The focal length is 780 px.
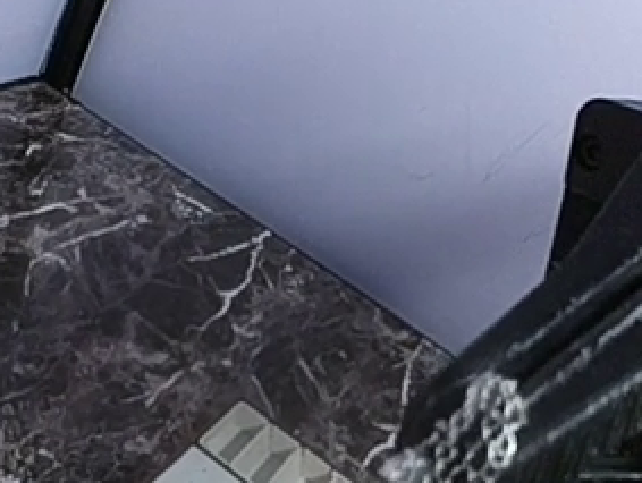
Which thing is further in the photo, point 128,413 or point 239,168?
point 239,168

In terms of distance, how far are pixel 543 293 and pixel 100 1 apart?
31.51 inches

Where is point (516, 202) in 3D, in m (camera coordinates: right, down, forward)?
(0.179, -0.037, 0.704)

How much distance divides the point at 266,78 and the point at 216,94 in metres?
0.06

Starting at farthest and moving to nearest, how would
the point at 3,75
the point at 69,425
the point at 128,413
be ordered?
the point at 3,75 → the point at 128,413 → the point at 69,425

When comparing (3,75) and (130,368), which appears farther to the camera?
(3,75)

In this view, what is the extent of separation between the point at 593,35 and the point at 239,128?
14.22 inches

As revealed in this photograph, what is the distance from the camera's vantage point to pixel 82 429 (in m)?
0.43

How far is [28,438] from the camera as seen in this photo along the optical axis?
0.41 metres

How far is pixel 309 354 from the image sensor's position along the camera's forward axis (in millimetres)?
601

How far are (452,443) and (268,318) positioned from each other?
0.54 meters

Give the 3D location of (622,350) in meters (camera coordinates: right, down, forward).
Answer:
(0.036, 0.012, 0.087)

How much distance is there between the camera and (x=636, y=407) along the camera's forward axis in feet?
0.28

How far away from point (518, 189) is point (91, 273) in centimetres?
38.3

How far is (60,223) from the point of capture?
588 millimetres

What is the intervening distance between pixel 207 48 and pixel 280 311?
0.31 metres

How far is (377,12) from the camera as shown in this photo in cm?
70.4

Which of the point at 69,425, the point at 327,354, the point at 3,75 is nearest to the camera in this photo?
the point at 69,425

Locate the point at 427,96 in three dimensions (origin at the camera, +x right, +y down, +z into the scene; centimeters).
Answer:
(9.8, -13.5, 70.8)

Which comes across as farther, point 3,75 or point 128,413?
point 3,75

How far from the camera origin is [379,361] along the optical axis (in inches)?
25.10

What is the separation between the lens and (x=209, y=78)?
2.598 feet

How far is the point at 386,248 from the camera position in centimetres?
76.7
